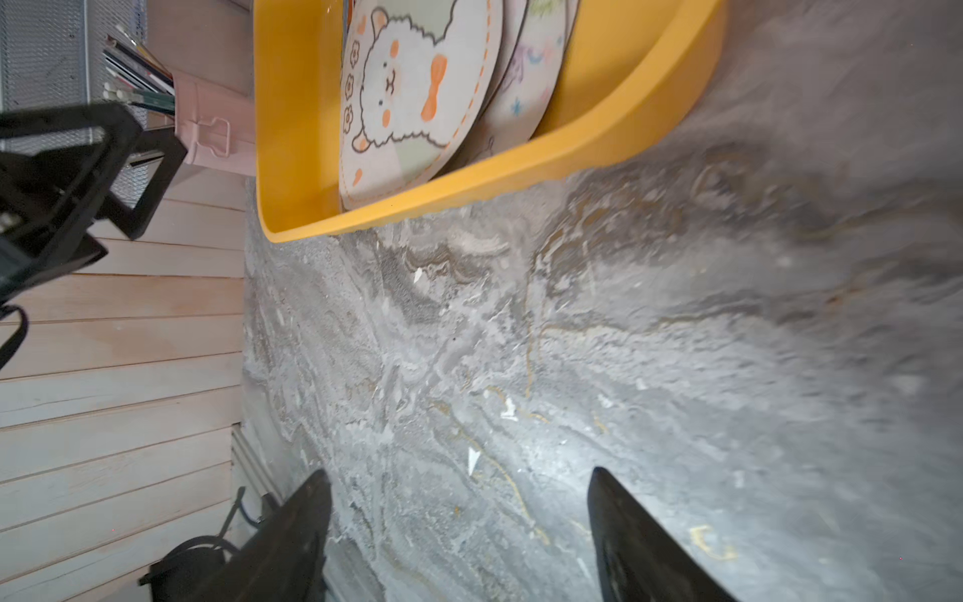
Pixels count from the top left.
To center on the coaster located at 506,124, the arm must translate right.
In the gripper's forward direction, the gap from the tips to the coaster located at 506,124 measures 5.8 in.
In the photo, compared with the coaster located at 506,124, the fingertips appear lower.
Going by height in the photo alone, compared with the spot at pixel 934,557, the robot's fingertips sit higher.
